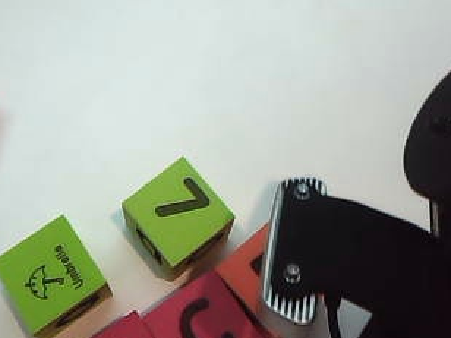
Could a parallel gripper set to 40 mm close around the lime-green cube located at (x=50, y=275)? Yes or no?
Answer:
No.
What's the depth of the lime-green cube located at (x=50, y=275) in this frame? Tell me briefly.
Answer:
392 mm from the camera.
